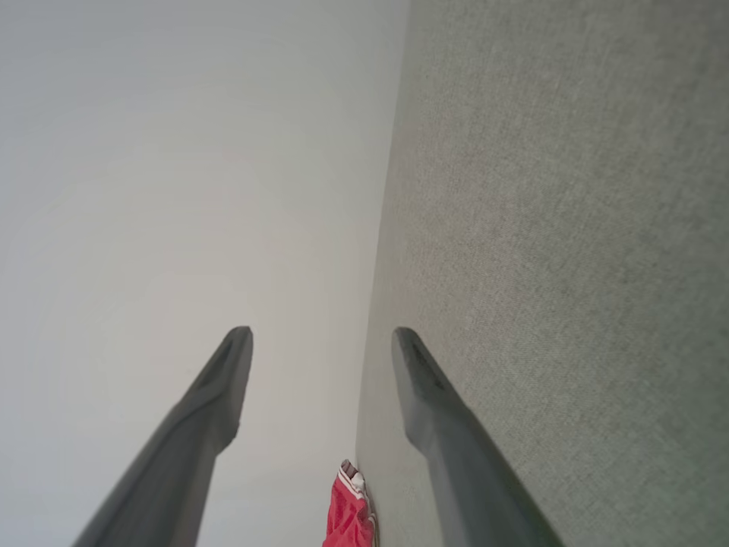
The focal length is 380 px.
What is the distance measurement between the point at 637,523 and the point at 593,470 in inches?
0.77

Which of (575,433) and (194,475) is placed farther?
(575,433)

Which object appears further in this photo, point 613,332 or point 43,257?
point 43,257

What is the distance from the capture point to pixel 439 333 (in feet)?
0.828

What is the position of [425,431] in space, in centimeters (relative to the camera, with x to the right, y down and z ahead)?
(1.3, 3.4, 8.3)

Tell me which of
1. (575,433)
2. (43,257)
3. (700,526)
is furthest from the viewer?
(43,257)

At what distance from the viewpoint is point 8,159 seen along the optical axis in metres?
0.416

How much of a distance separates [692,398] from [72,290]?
0.640 m

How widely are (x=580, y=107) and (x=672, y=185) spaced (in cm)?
4.4

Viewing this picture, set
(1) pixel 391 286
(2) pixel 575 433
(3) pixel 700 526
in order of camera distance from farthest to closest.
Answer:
(1) pixel 391 286, (2) pixel 575 433, (3) pixel 700 526

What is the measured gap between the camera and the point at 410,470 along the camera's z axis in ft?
1.138

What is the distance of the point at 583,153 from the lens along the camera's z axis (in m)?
0.138

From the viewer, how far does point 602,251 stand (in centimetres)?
13.4

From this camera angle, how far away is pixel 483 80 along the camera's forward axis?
0.192m

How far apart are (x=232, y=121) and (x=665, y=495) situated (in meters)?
0.520

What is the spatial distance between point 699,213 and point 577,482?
0.108m

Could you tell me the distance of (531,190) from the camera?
163mm

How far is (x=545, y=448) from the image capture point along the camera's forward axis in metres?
0.170

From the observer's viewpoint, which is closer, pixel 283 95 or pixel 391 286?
pixel 391 286

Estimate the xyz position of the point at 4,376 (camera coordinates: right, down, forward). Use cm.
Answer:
(-55.2, 15.9, 50.5)

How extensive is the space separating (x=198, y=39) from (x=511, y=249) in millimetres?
465

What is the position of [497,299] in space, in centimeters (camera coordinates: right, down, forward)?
(6.3, 1.3, 18.9)

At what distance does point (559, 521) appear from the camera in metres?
0.167
